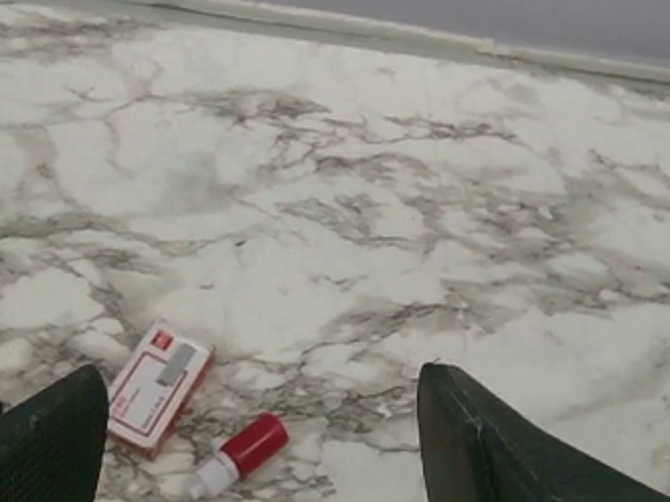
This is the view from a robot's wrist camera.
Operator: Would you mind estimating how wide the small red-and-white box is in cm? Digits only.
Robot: 3.8
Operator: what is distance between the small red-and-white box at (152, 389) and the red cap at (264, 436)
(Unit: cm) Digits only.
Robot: 6.3
